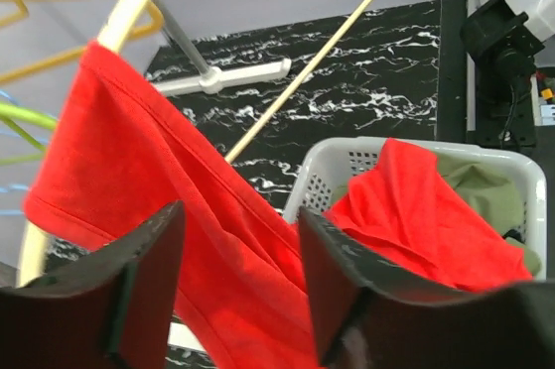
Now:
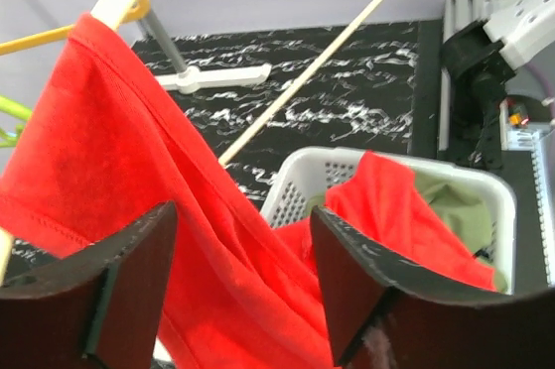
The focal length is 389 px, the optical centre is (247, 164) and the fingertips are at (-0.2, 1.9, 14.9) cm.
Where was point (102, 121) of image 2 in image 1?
[114, 131]
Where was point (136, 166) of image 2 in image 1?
[147, 168]
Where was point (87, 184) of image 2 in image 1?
[106, 186]
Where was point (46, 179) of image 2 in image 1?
[70, 183]
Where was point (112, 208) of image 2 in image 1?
[130, 206]
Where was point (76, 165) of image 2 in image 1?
[95, 170]
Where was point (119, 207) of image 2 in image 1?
[136, 205]
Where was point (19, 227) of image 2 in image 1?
[52, 226]
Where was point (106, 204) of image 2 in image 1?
[124, 203]
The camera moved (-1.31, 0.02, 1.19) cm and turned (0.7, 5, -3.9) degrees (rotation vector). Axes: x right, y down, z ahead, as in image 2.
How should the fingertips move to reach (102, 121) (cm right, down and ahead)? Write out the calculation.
Match in image 1: (114, 131)
Lens distortion: small
With the camera's turn undone = (114, 131) rotated by (-0.7, -5, 3.9) degrees = (78, 124)
Parallax in x = 78 - 102 = -24 px
Pixels from centre = 78 - 247 = -169 px
Depth = (focal length * move right - pixels from centre * move ahead) / parallax = (389 * (-1.31) - (-169) * 1.19) / (-24) = (-509.59 - (-201.11)) / (-24) = -308.48 / (-24) = 12.9 cm
Right of the camera = (x - centre x) * depth / focal length = (102 - 247) * 12.9 / 389 = -4.8 cm
Down from the camera = (y - centre y) * depth / focal length = (121 - 164) * 12.9 / 389 = -1.4 cm
From the fingertips = (right, down, depth) - fingertips = (-4.8, -1.4, 12.9) - (-0.2, 1.9, 14.9) = (-4.6, -3.3, -2.0) cm
Between the fingers? no
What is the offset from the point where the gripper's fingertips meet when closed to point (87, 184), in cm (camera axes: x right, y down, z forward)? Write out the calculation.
Match in image 1: (106, 186)
Lens distortion: small
With the camera's turn undone = (106, 186) rotated by (-0.7, -5, 3.9) degrees = (65, 180)
Parallax in x = 65 - 87 = -22 px
Pixels from centre = 65 - 247 = -182 px
Depth = (focal length * move right - pixels from centre * move ahead) / parallax = (389 * (-1.31) - (-182) * 1.19) / (-22) = (-509.59 - (-216.58)) / (-22) = -293.01 / (-22) = 13.3 cm
Right of the camera = (x - centre x) * depth / focal length = (87 - 247) * 13.3 / 389 = -5.5 cm
Down from the camera = (y - centre y) * depth / focal length = (184 - 164) * 13.3 / 389 = 0.7 cm
From the fingertips = (right, down, depth) - fingertips = (-5.5, 0.7, 13.3) - (-0.2, 1.9, 14.9) = (-5.3, -1.2, -1.6) cm
Between the fingers? no
